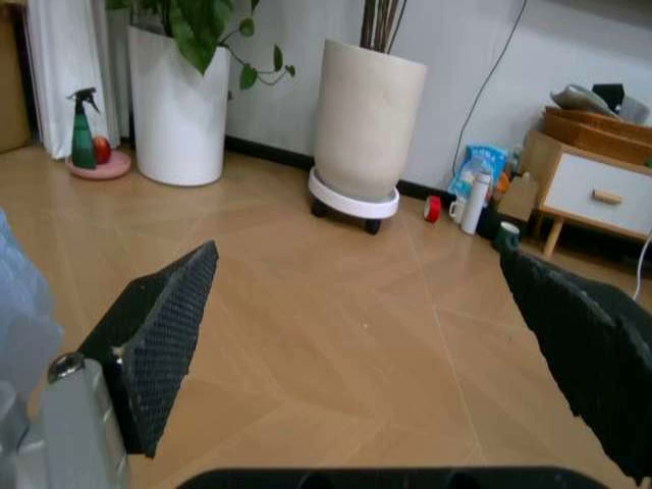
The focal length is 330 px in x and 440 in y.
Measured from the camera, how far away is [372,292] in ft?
3.41

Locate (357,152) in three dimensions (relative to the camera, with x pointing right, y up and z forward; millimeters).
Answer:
(123, 263, 1222)

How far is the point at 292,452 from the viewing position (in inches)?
23.59

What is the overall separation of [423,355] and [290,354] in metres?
0.35

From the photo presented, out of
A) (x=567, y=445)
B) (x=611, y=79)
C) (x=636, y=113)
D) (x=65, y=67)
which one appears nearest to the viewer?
(x=567, y=445)

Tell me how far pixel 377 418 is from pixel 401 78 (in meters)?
0.85

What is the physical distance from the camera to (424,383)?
795 millimetres

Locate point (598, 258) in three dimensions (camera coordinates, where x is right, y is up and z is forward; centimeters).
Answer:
(138.4, -4.3, 164.3)

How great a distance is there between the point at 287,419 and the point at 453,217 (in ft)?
4.13

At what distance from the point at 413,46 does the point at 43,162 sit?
1.62 meters

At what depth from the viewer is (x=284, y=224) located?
1.28m

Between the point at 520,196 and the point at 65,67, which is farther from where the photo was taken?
the point at 520,196

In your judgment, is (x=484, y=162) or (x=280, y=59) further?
(x=484, y=162)

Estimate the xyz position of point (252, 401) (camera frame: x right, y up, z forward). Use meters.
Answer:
(-0.145, -0.234, 0.663)

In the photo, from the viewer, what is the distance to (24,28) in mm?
1187

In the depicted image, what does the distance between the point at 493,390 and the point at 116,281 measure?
981 mm

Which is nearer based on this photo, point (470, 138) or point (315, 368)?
point (315, 368)

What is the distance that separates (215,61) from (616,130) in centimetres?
162.9

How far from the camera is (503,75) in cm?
160.0

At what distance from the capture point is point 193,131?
127.9 cm

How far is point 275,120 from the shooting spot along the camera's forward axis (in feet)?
5.76

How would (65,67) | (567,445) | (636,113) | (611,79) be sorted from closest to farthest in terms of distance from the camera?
(567,445)
(65,67)
(636,113)
(611,79)

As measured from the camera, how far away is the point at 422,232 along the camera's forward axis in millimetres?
1480
